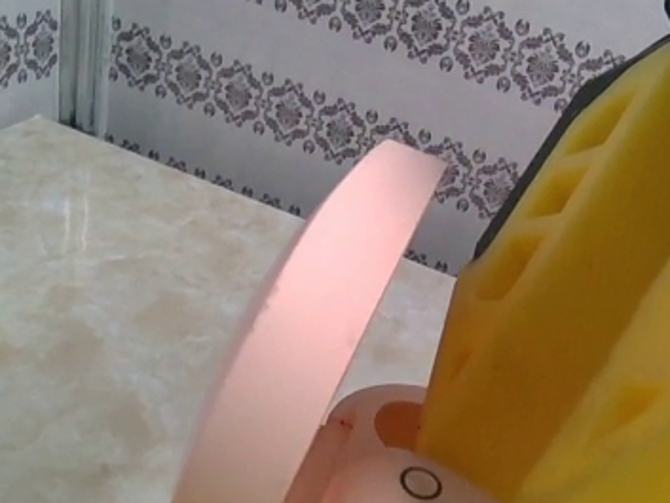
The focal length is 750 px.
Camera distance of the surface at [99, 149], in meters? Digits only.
0.808

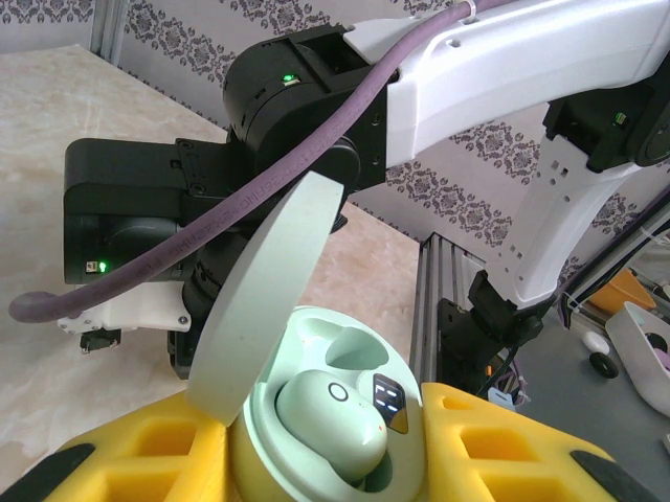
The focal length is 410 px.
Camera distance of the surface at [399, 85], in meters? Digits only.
0.178

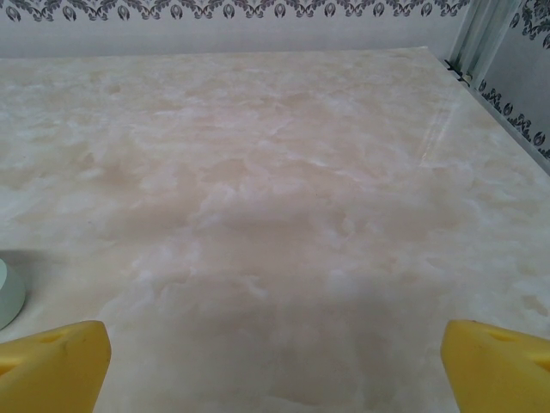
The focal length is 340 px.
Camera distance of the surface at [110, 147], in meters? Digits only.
0.280

